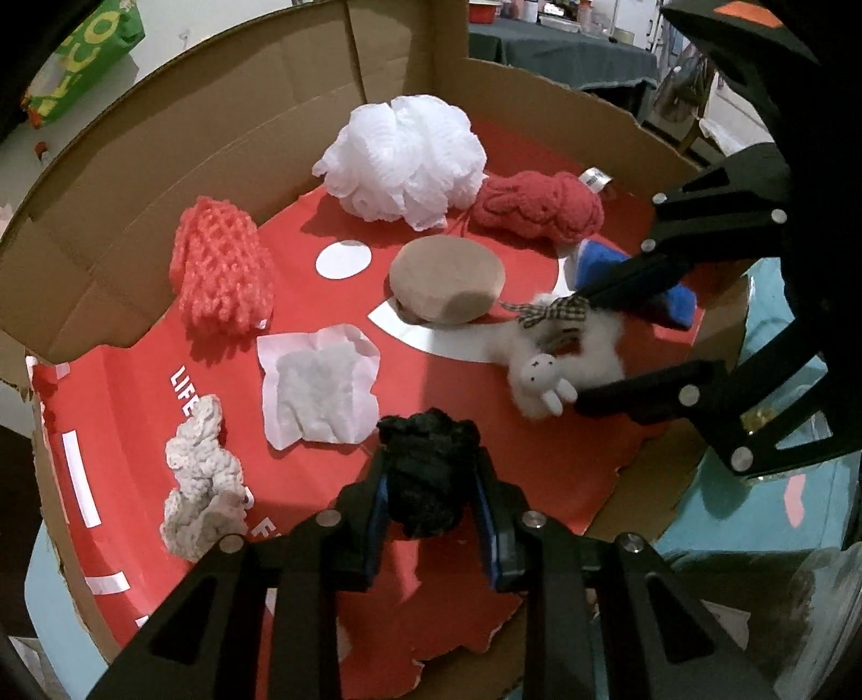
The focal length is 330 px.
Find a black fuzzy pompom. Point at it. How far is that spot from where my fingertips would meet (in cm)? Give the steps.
Where the fingertips would meet: pixel (431, 459), depth ≈ 13.1 cm
Black fuzzy pompom: pixel (429, 473), depth ≈ 9.6 cm
Forward = object depth - fingertip depth = 9.6 - 13.1 = -3.5 cm
Right of the fingertips ≈ -0.1 cm
Down from the fingertips ≈ -0.5 cm
Straight-line distance = √(forward² + right² + down²) = √((-3.5)² + (-0.1)² + (-0.5)²) = 3.5 cm
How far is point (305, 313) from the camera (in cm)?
15.9
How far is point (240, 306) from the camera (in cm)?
13.0
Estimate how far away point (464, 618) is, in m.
0.10
